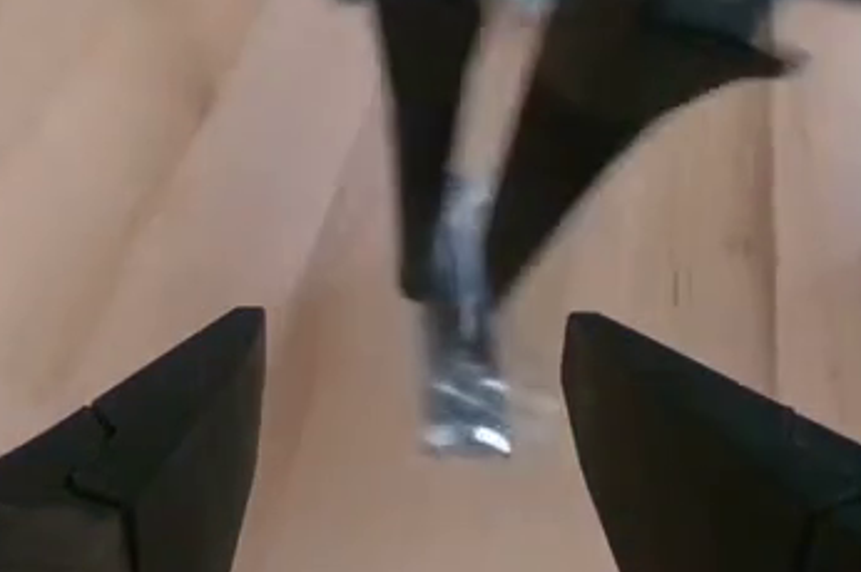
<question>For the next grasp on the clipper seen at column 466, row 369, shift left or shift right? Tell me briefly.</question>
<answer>Right.</answer>
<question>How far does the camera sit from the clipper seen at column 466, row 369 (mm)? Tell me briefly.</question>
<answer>Approximately 156mm.</answer>
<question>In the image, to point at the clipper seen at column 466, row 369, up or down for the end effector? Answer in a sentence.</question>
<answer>Shift down.</answer>
